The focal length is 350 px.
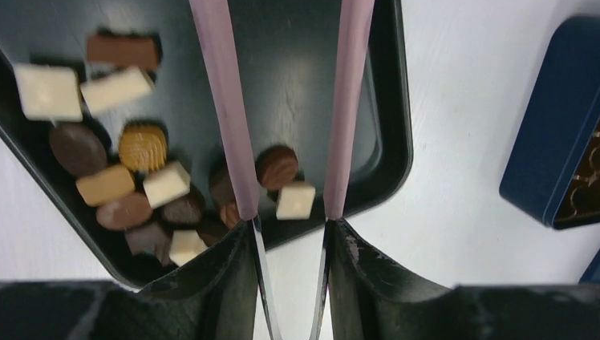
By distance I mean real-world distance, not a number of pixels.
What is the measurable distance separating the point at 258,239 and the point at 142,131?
13.2 cm

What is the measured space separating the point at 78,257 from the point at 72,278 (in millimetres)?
21

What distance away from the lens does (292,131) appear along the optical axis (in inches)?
10.18

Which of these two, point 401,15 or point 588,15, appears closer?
point 401,15

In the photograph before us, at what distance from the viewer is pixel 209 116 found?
23.5 centimetres

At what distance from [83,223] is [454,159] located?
30.4cm

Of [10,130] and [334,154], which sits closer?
[334,154]

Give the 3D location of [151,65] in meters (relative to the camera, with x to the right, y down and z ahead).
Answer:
(-0.083, -0.058, 0.192)

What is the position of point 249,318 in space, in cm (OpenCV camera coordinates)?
(-1.5, 4.4, 10.1)

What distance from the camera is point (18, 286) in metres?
0.034

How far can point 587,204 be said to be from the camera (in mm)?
341

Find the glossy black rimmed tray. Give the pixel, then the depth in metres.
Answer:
[289, 73], 0.238 metres

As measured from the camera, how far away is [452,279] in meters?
0.412

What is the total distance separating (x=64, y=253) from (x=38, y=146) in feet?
0.305

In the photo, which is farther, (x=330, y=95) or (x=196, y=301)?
(x=330, y=95)

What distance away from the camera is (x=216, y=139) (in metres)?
0.244

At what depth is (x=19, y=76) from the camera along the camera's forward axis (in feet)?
0.583

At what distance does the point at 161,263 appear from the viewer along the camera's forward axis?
0.837ft
